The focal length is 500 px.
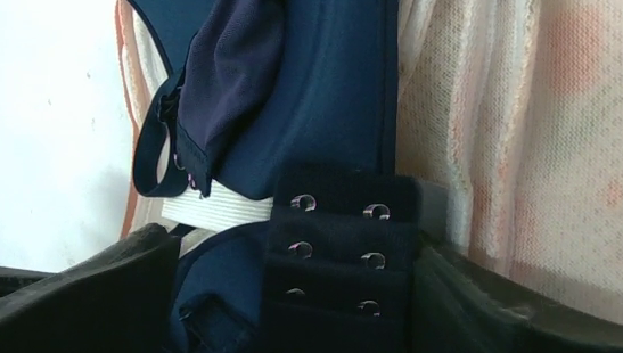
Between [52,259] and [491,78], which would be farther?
[52,259]

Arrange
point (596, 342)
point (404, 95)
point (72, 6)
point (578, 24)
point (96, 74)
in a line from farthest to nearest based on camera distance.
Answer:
point (72, 6)
point (96, 74)
point (404, 95)
point (578, 24)
point (596, 342)

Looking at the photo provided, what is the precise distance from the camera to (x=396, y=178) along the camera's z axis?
12.5 centimetres

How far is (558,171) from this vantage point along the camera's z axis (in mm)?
124

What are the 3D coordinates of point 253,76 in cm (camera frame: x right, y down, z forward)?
(-1.7, -2.8, 14.0)

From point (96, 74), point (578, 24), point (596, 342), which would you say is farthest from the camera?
point (96, 74)

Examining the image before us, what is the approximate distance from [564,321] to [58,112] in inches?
14.02

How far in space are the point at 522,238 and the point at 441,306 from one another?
3.7 cm

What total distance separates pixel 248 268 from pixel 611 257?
0.330 feet

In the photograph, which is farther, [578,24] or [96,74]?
[96,74]

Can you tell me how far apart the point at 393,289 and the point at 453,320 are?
24 millimetres

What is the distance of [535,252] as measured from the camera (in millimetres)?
129

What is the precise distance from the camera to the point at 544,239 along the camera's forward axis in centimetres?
12.7

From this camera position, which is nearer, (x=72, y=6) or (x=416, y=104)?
(x=416, y=104)

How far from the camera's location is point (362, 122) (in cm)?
12.9

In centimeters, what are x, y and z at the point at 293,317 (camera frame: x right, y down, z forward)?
(-0.5, 3.7, 13.0)

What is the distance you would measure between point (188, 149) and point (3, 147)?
1.229 ft

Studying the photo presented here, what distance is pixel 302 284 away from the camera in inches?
5.03

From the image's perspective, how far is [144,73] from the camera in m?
0.247

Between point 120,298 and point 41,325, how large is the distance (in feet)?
0.099

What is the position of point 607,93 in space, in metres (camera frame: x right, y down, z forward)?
(0.069, -0.019, 0.117)

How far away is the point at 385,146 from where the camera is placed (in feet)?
0.427

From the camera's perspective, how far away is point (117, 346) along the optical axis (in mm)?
103
